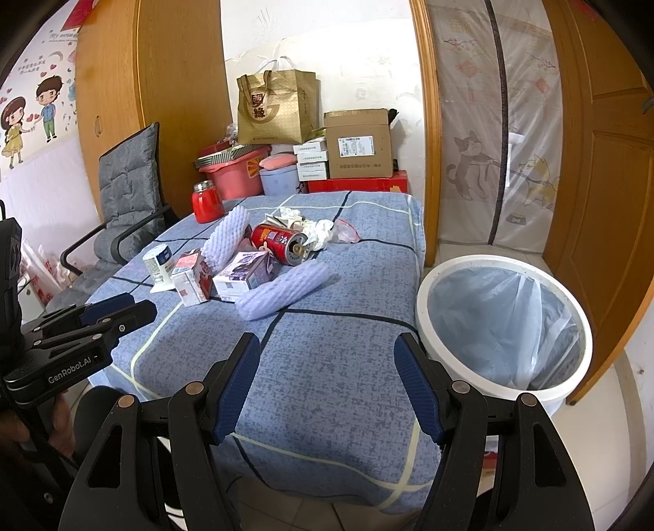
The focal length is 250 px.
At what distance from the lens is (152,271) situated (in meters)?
0.335

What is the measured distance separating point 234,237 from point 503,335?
17.39 inches

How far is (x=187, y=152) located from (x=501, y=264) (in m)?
1.135

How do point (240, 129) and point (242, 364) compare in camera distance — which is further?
point (240, 129)

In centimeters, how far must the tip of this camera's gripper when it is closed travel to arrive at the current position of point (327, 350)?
10.0

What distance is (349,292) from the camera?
11.63 inches

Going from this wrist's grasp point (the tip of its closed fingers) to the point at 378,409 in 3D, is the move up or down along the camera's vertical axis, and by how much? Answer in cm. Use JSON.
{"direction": "down", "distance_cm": 7.0}

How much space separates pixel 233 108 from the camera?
1039mm

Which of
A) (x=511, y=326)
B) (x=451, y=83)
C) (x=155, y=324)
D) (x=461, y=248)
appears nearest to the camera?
(x=155, y=324)

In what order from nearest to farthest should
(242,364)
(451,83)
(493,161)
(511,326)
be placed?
(242,364)
(511,326)
(451,83)
(493,161)

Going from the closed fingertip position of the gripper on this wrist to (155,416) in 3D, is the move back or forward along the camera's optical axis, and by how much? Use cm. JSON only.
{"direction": "back", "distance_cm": 6.9}

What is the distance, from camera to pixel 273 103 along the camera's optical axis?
2.489 feet

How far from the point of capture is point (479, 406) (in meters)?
0.062

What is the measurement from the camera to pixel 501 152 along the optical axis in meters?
0.957

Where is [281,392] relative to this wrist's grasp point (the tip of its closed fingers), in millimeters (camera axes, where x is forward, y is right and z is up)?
(63, -38, -62)

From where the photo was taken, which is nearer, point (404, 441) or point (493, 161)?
point (404, 441)

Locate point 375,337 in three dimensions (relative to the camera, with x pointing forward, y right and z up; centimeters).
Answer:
(23.1, 4.8, -5.9)

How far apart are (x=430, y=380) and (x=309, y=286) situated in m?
0.220

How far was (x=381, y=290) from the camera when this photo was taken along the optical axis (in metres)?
0.289

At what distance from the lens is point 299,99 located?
2.495 feet

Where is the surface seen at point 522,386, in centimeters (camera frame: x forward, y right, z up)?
(26.8, 30.1, -17.1)

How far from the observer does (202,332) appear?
0.854 feet

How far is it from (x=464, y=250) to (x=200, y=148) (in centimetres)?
147.1

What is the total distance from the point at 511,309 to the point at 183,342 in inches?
17.92

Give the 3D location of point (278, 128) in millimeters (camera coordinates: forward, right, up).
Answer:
(832, -179, 559)

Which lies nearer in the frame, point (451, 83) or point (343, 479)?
point (343, 479)

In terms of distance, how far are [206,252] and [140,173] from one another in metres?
0.573
